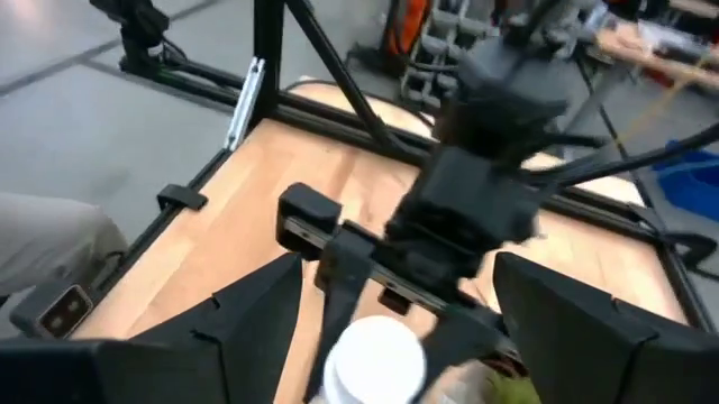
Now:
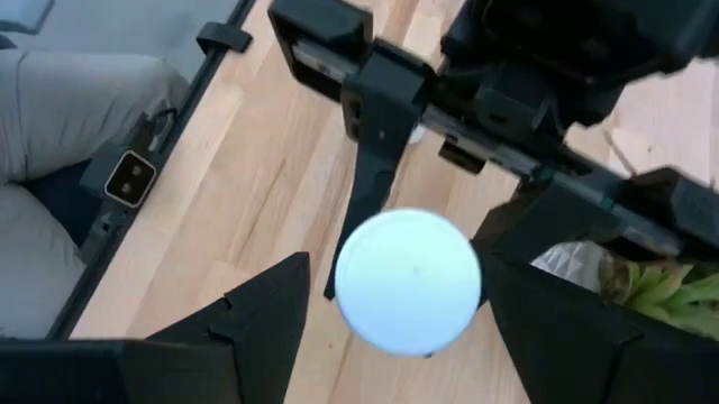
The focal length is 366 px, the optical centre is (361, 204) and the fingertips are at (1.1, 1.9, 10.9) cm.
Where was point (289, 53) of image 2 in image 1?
[280, 224]
